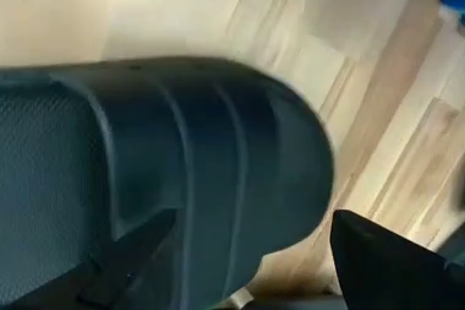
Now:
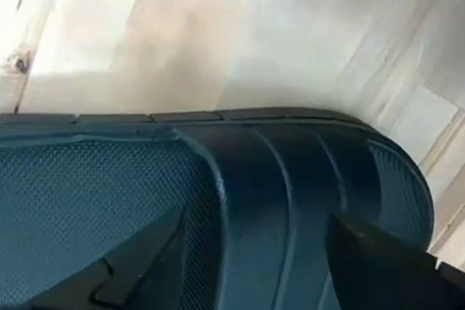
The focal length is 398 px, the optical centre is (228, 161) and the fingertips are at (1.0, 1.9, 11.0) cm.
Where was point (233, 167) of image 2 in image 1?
[120, 110]
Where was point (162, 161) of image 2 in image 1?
[37, 107]
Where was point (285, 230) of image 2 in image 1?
[182, 179]
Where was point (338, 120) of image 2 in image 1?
[234, 65]
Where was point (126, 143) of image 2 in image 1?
out of view
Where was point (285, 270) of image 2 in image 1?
[188, 221]
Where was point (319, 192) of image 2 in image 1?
[218, 143]
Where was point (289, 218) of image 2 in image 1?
[185, 167]
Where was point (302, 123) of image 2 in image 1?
[198, 64]
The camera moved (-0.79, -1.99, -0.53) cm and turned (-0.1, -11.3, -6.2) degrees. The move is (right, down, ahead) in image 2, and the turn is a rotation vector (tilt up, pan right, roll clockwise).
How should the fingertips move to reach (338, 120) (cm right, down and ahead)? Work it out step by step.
Match in image 1: (234, 65)
Lens distortion: small
Without the rotation = (234, 65) rotated by (0.1, 11.3, 6.2) degrees = (324, 67)
Shift in y = 67 − 120 = -53 px
Pixels from centre = 67 − 161 = -94 px
Depth = (focal length × move down − pixels from centre × move ahead) ÷ shift = (398 × (-1.99) − (-94) × (-0.53)) ÷ (-53) = (-792.02 − 49.82) ÷ (-53) = -841.84 ÷ (-53) = 15.9 cm
Right of the camera = (x − centre x) × depth ÷ focal length = (338 − 228) × 15.9 ÷ 398 = 4.4 cm
Down from the camera = (y − centre y) × depth ÷ focal length = (120 − 161) × 15.9 ÷ 398 = -1.6 cm
From the fingertips = (right, down, depth) − fingertips = (4.4, -1.6, 15.9) − (1.0, 1.9, 11.0) = (3.4, -3.5, 4.9) cm
Between the fingers? no
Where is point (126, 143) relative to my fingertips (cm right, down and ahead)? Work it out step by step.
Match in image 1: out of view, so can't triangulate
Depth by eye ≈ 13.1 cm
Right of the camera = (x − centre x) × depth ÷ focal length = (126 − 228) × 13.1 ÷ 398 = -3.4 cm
Down from the camera = (y − centre y) × depth ÷ focal length = (143 − 161) × 13.1 ÷ 398 = -0.6 cm
From the fingertips = (right, down, depth) − fingertips = (-3.4, -0.6, 13.1) − (1.0, 1.9, 11.0) = (-4.4, -2.5, 2.1) cm
Between the fingers? no
